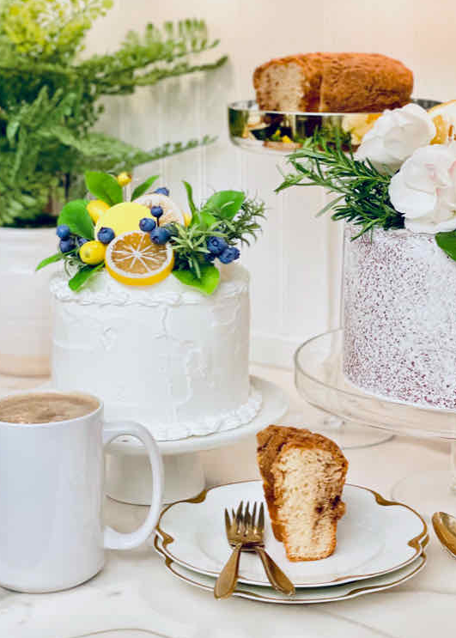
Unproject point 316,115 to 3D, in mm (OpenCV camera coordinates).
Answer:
(89, -205, 1001)

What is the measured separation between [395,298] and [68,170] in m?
0.67

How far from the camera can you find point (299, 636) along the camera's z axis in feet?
2.36

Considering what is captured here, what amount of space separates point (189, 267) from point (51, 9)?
70 centimetres

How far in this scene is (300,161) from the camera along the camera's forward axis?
1.12 metres

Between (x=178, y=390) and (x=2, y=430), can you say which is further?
(x=178, y=390)

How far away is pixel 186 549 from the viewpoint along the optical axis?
2.60ft

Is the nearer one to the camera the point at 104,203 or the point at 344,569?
the point at 344,569

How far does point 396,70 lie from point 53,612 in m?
0.65

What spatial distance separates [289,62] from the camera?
105 cm

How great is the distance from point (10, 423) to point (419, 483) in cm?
47

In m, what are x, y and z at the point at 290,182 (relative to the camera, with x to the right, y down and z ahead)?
(0.05, -0.12, 0.85)

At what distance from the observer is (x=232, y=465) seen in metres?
1.07

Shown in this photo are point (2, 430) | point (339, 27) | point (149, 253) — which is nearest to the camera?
point (2, 430)

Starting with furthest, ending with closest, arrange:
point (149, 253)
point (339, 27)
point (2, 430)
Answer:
point (339, 27) → point (149, 253) → point (2, 430)

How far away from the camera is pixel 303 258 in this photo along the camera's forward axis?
139 centimetres

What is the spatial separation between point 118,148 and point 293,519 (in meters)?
0.69

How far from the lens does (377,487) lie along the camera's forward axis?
1.02 metres

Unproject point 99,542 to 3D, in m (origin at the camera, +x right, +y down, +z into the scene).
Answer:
(-0.11, 0.18, 0.80)

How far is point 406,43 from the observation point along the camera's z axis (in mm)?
1218

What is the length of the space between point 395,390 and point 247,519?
0.17 meters

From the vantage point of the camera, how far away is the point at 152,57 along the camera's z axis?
135 cm

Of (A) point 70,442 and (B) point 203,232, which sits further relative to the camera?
(B) point 203,232
